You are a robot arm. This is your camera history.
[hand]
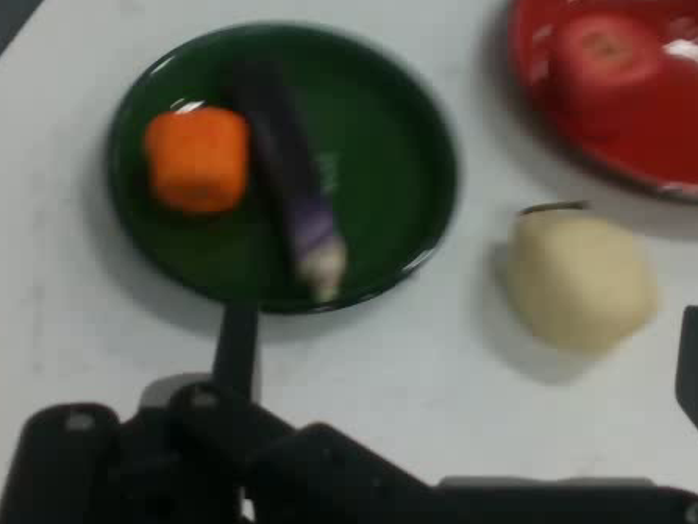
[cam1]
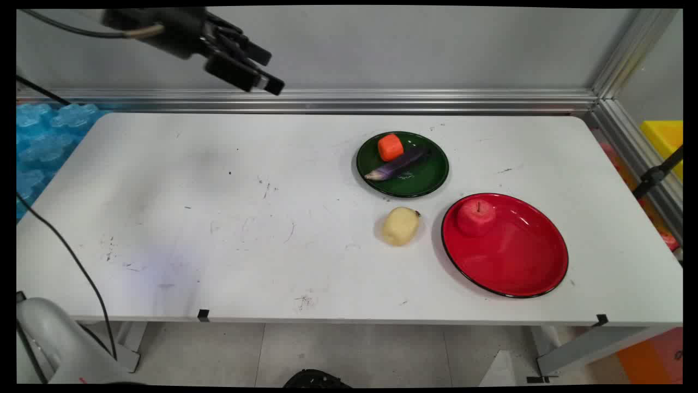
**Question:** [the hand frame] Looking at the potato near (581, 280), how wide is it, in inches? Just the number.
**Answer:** 3.2

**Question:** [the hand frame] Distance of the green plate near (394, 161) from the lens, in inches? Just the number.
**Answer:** 24.0

